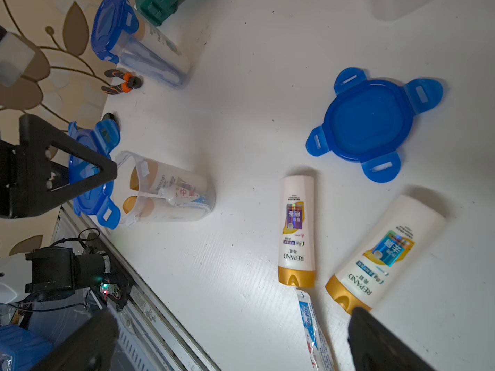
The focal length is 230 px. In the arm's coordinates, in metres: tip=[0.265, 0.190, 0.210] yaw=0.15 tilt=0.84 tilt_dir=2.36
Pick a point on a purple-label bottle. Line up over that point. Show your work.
Purple-label bottle: pixel (296, 230)
Spot straight below the gripper: (330, 267)
Offset right in the picture ≈ -0.029 m
Offset up in the picture ≈ 0.038 m
Picture right, in the arm's axes = (cos(yaw), sin(yaw)) = (cos(0.15), sin(0.15)) = (0.989, 0.149)
Picture up, in the arm's axes = (-sin(yaw), cos(yaw)) = (-0.149, 0.989)
Move = offset right × picture right + offset up × picture up = -0.029 × (0.989, 0.149) + 0.038 × (-0.149, 0.989) = (-0.034, 0.033) m
Goal = tip + move = (0.265, 0.190) + (-0.034, 0.033) = (0.231, 0.223) m
Distance to move = √((-0.034)² + 0.033²) = 0.047 m
Lined up before moving (within 0.02 m)? 0.047 ≥ 0.02, so no
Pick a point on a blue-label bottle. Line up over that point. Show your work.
Blue-label bottle: pixel (389, 251)
Spot straight below the gripper: (330, 267)
Offset right in the picture ≈ 0.055 m
Offset up in the picture ≈ 0.019 m
Picture right, in the arm's axes = (cos(yaw), sin(yaw)) = (cos(0.15), sin(0.15)) = (0.989, 0.149)
Picture up, in the arm's axes = (-sin(yaw), cos(yaw)) = (-0.149, 0.989)
Move = offset right × picture right + offset up × picture up = 0.055 × (0.989, 0.149) + 0.019 × (-0.149, 0.989) = (0.052, 0.027) m
Goal = tip + move = (0.265, 0.190) + (0.052, 0.027) = (0.317, 0.217) m
Distance to move = √(0.052² + 0.027²) = 0.059 m
Lined up before moving (within 0.02 m)? 0.059 ≥ 0.02, so no
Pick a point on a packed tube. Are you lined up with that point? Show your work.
Packed tube: pixel (181, 195)
Spot straight below the gripper: (330, 267)
Offset right in the picture ≈ -0.167 m
Offset up in the picture ≈ 0.079 m
Picture right, in the arm's axes = (cos(yaw), sin(yaw)) = (cos(0.15), sin(0.15)) = (0.989, 0.149)
Picture up, in the arm's axes = (-sin(yaw), cos(yaw)) = (-0.149, 0.989)
Move = offset right × picture right + offset up × picture up = -0.167 × (0.989, 0.149) + 0.079 × (-0.149, 0.989) = (-0.177, 0.053) m
Goal = tip + move = (0.265, 0.190) + (-0.177, 0.053) = (0.088, 0.243) m
Distance to move = √((-0.177)² + 0.053²) = 0.185 m
Lined up (within 0.02 m)? 0.185 ≥ 0.02, so no
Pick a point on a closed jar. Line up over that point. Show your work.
Closed jar: pixel (141, 43)
Spot straight below the gripper: (330, 267)
Offset right in the picture ≈ -0.230 m
Offset up in the picture ≈ 0.299 m
Picture right, in the arm's axes = (cos(yaw), sin(yaw)) = (cos(0.15), sin(0.15)) = (0.989, 0.149)
Picture up, in the arm's axes = (-sin(yaw), cos(yaw)) = (-0.149, 0.989)
Move = offset right × picture right + offset up × picture up = -0.230 × (0.989, 0.149) + 0.299 × (-0.149, 0.989) = (-0.272, 0.261) m
Goal = tip + move = (0.265, 0.190) + (-0.272, 0.261) = (-0.007, 0.451) m
Distance to move = √((-0.272)² + 0.261²) = 0.377 m
Lined up before moving (within 0.02 m)? 0.377 ≥ 0.02, so no
